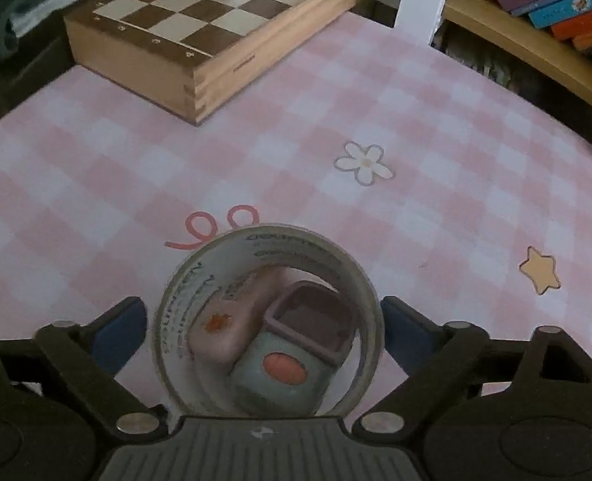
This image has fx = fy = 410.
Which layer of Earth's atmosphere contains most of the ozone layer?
The stratosphere

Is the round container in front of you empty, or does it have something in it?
It has items inside

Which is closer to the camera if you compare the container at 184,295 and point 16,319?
The container at 184,295.

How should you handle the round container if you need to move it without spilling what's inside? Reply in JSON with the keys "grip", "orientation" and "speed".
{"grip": "gently but firmly around the outer sides", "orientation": "keep it upright", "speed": "slow and steady"}

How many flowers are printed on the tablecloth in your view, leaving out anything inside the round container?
There is one flower printed on the tablecloth.

